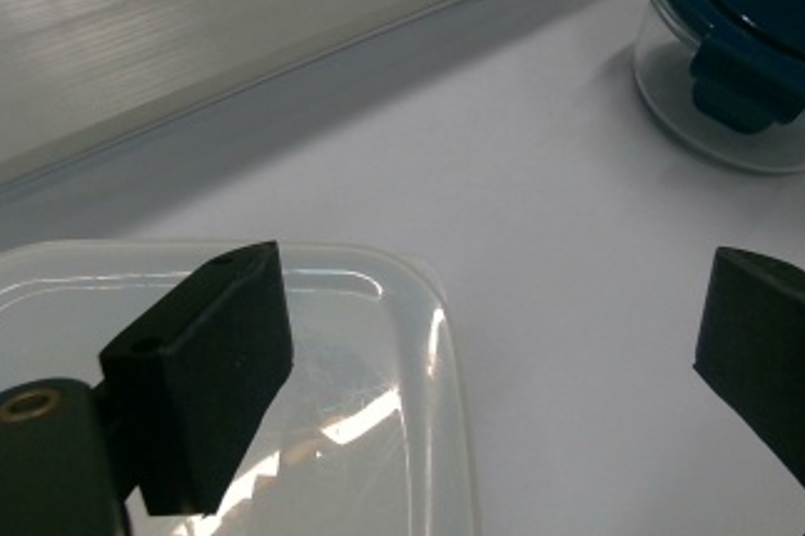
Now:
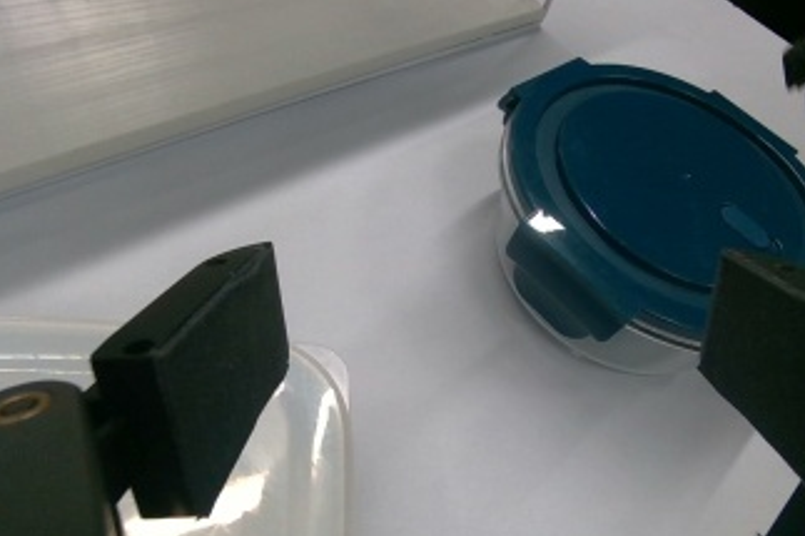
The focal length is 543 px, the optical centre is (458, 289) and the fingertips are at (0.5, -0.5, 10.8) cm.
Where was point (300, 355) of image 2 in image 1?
[403, 265]
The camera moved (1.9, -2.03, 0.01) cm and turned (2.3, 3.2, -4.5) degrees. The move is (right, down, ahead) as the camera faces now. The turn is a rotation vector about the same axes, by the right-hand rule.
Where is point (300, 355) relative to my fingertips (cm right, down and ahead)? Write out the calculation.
In image 1: (403, 265)
Lens distortion: small
Without the rotation = (403, 265) rotated by (-2.3, -3.2, 4.5) degrees = (373, 281)
Shift in y = 281 - 355 = -74 px
Pixels from centre = 281 - 289 = -8 px
Depth = (focal length * move down - pixels from centre * move ahead) / shift = (543 * (-2.03) - (-8) * 0.01) / (-74) = (-1102.29 - (-0.08)) / (-74) = -1102.21 / (-74) = 14.9 cm
Right of the camera = (x - centre x) * depth / focal length = (300 - 458) * 14.9 / 543 = -4.3 cm
Down from the camera = (y - centre y) * depth / focal length = (355 - 289) * 14.9 / 543 = 1.8 cm
From the fingertips = (right, down, depth) - fingertips = (-4.3, 1.8, 14.9) - (0.5, -0.5, 10.8) = (-4.8, 2.3, 4.1) cm
Between the fingers? no
